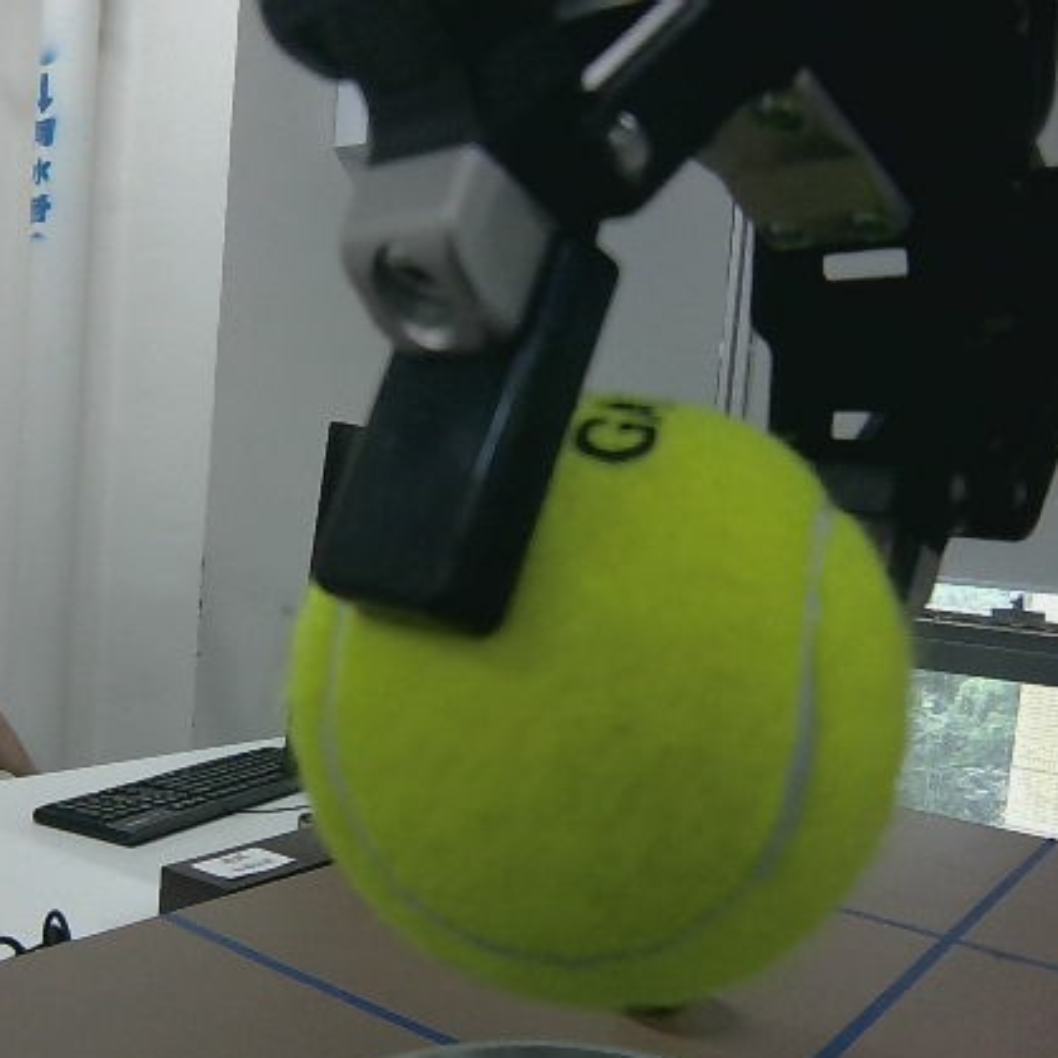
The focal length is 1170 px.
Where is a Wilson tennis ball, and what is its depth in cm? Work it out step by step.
Position in the image: (614, 796)
Edge pixels: (362, 896), (873, 551)
Span in pixels = √((873 − 362)² + (896 − 551)²) = 617 px
True span ≈ 7.0 cm
Depth = focal length × true span / span in pixels = 1170 × 7.0 / 617 = 13.3 cm
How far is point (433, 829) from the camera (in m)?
0.13
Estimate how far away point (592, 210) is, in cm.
12.0
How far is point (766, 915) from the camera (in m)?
0.13
